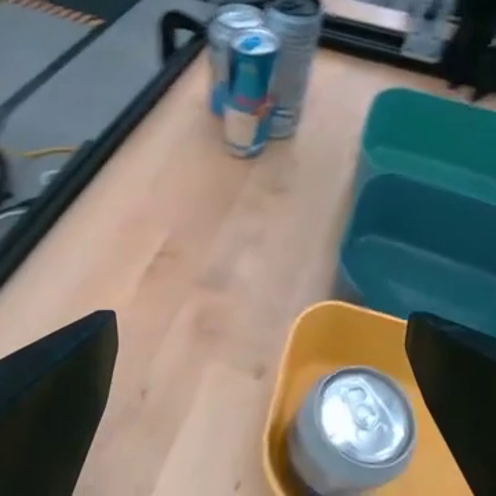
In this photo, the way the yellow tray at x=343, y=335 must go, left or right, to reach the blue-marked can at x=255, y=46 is left.
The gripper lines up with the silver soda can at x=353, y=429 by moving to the right.
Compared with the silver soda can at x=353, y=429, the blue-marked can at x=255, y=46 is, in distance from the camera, farther.
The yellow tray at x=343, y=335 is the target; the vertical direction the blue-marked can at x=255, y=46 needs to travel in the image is down.
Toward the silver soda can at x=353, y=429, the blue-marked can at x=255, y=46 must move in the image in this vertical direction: down.
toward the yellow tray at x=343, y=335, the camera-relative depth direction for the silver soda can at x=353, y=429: farther
